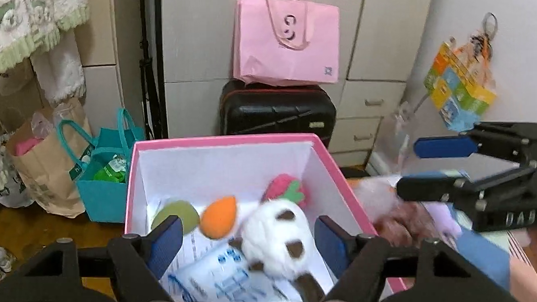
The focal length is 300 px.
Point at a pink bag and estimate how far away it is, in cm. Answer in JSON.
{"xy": [286, 39], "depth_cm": 85.6}
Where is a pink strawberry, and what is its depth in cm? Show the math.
Pixel: (286, 186)
Opposite edges: (267, 186), (305, 191)
Size in the image = sqrt((305 - 267)^2 + (191 - 186)^2) = 38 px
Real size ≈ 4.7 cm
Depth = focal length * real size / size in the image = 300 * 4.7 / 38 = 37.1 cm
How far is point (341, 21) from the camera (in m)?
0.963
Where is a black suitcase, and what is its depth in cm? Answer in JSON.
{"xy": [276, 112], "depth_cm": 88.5}
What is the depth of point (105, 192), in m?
0.822
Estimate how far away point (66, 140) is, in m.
0.861
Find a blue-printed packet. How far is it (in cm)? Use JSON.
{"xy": [218, 277], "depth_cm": 28.5}
